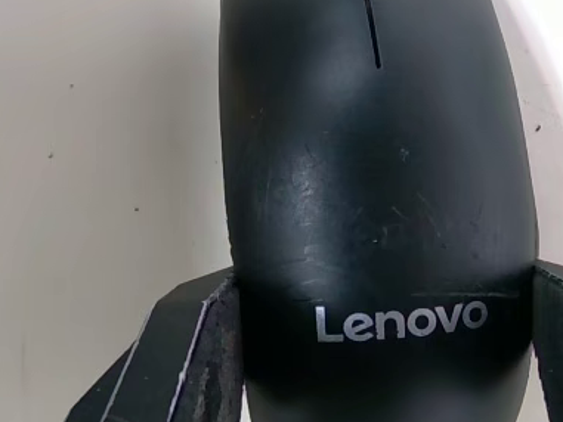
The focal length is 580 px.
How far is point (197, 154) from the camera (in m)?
0.133
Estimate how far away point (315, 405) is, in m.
0.087
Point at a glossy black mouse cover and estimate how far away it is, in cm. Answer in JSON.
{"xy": [381, 204], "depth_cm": 8.7}
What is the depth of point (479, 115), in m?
0.096
